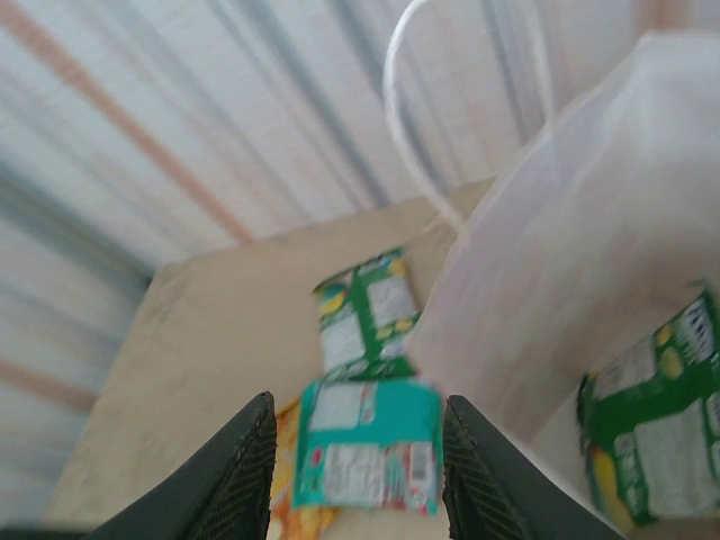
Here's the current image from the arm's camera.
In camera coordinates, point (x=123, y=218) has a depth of 30.8 inches.
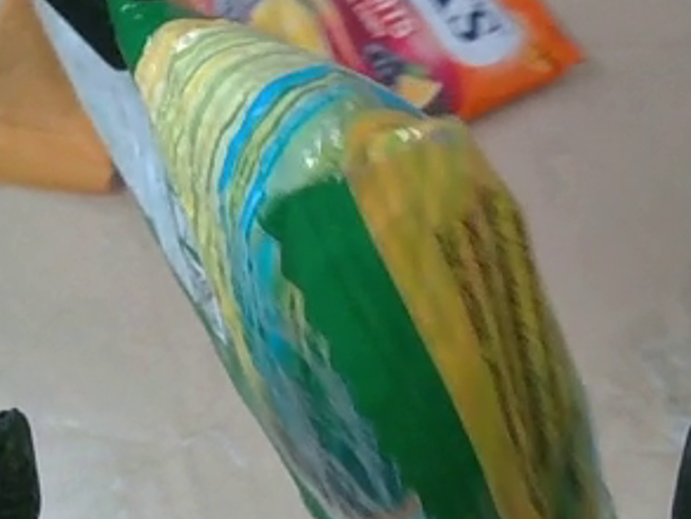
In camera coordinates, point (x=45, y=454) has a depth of 14.5 inches.
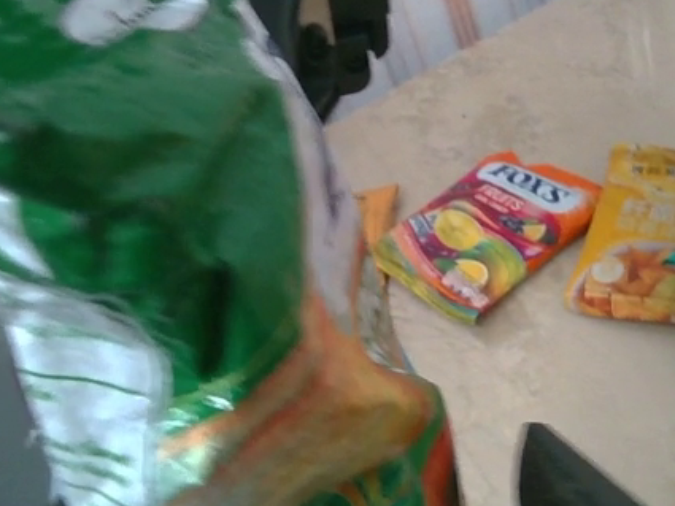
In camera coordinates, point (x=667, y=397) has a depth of 14.1 inches.
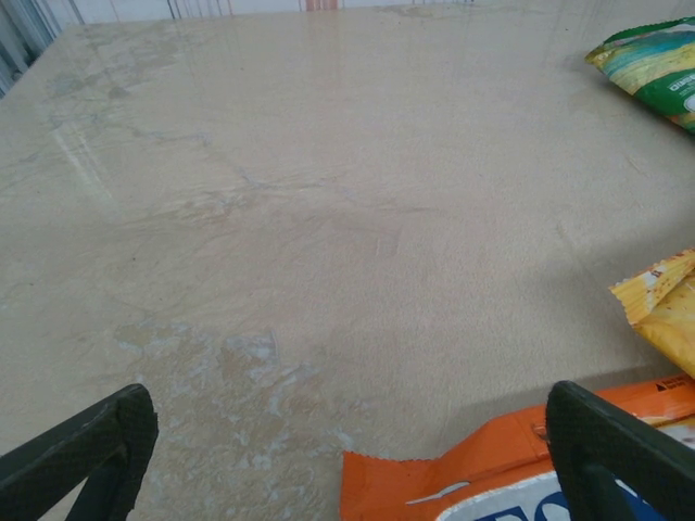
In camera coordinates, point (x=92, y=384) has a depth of 6.8 inches.
